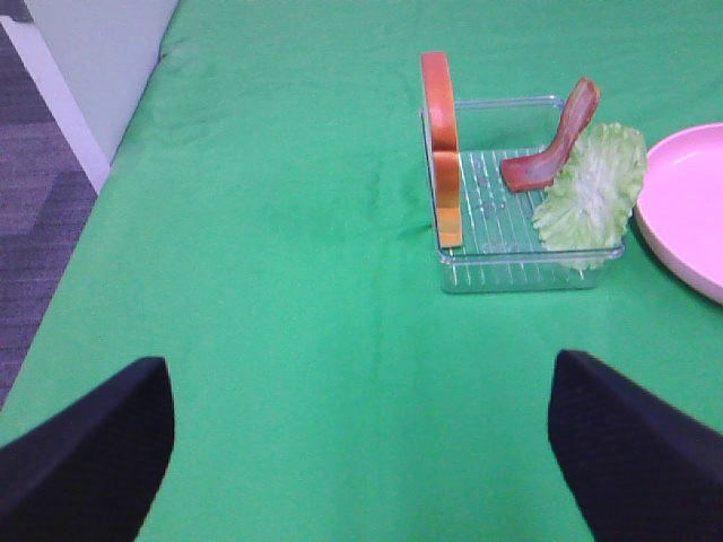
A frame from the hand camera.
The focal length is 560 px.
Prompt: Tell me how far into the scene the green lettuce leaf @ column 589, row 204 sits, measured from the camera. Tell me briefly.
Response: Somewhere near 44.6 cm.

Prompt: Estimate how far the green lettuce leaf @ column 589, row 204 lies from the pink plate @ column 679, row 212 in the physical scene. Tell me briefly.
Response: That's roughly 8.7 cm.

